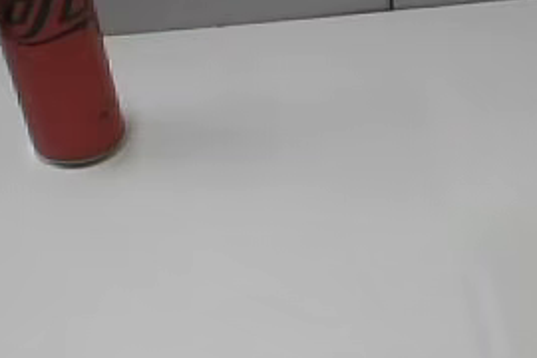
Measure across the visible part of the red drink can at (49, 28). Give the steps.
Actual size ~ 5.2 cm
Edges: (0, 42), (96, 15)
Size in the image = sqrt((96 - 0)**2 + (42 - 15)**2) = 100 px
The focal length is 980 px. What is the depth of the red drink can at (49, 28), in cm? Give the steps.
Distance = focal length * actual size / size in the image = 980 * 5.2 / 100 = 51.0 cm
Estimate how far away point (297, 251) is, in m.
0.509
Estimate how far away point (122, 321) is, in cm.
47.9
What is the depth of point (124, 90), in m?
0.624
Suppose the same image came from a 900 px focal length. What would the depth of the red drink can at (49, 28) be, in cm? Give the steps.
Distance = focal length * actual size / size in the image = 900 * 5.2 / 100 = 46.8 cm
